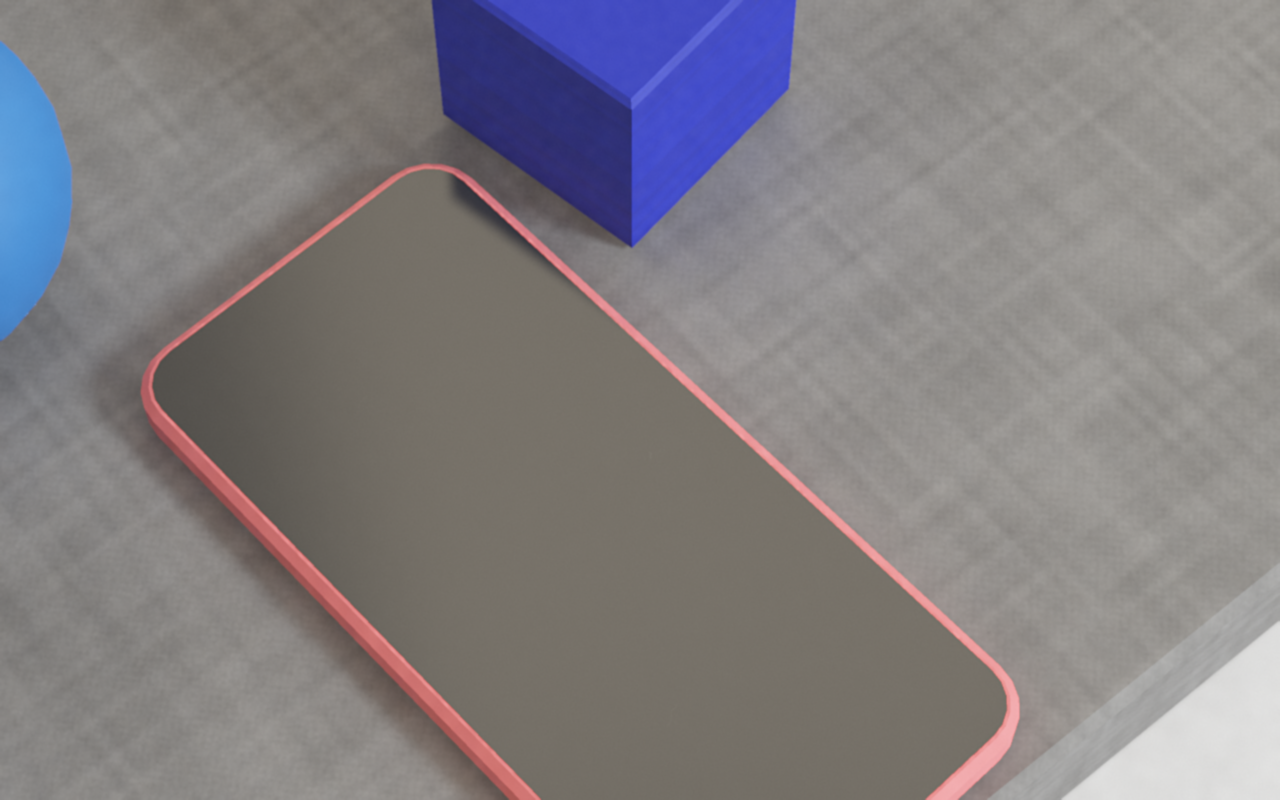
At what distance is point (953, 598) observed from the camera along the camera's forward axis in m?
0.455

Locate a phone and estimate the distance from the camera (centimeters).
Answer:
[561, 526], 45.2 centimeters

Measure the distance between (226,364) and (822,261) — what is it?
0.104m

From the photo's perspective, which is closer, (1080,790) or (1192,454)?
(1192,454)

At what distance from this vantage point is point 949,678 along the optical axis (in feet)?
1.442

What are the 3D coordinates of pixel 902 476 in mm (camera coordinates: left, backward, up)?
(-44, -466, -13)

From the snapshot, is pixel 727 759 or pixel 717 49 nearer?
pixel 727 759

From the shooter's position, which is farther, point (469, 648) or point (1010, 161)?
point (1010, 161)

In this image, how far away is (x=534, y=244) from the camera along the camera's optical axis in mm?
478

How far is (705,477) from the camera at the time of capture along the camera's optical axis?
45.6 cm

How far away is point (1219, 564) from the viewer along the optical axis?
0.458m

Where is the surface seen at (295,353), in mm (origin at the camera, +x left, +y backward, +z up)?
(57, -468, 8)

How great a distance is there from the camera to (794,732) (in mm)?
435

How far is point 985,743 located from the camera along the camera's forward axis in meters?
0.434

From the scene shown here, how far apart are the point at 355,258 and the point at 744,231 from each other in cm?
6.8

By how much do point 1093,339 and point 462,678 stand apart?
125 millimetres

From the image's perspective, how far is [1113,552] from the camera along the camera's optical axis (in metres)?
0.459

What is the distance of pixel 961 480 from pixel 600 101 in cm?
8.7
